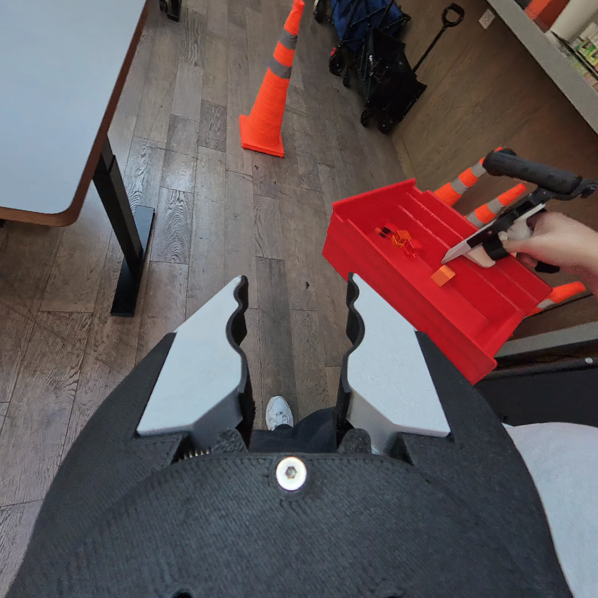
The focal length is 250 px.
From the viewpoint of this photo, the spot at [287, 240] is 1.500 meters away.
The image puts the spot at [425, 256] at a depth of 0.488 meters.
As far as I can tell, the spot at [468, 459] is 0.056 meters from the camera.
Between the spot at [425, 256] and the spot at [287, 240], the distance is 1.092 meters.
The camera's distance to the spot at [508, 497] comes out to 0.050 meters.
As far as I can tell, the spot at [108, 341] is 0.974 meters from the camera.
The estimated depth of the spot at [398, 589] from the camera is 0.038 meters.
Measured point to point, the spot at [390, 198] and the spot at [108, 341] are 1.100 meters apart.
